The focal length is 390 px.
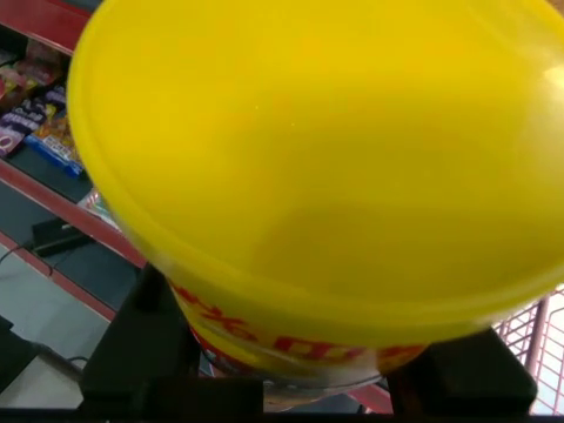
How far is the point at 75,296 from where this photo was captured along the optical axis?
105.9 cm

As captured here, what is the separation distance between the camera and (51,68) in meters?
0.886

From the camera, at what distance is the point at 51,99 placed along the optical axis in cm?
82.1

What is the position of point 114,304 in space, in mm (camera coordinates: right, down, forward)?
(-454, 253, 1002)

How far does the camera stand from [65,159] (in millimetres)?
704

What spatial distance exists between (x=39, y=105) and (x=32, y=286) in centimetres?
58.8

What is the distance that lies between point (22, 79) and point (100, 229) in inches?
18.15

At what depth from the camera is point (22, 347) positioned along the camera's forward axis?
282 mm

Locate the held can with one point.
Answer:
(349, 165)

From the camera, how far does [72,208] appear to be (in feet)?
2.240

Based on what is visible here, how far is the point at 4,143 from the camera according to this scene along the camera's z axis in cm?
73.2

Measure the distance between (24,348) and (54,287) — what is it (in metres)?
0.958

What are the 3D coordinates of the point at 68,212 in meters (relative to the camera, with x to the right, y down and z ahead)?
(-0.404, 0.001, 0.693)

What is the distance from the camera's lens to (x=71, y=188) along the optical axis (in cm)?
69.6

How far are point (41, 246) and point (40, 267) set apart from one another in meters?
0.084
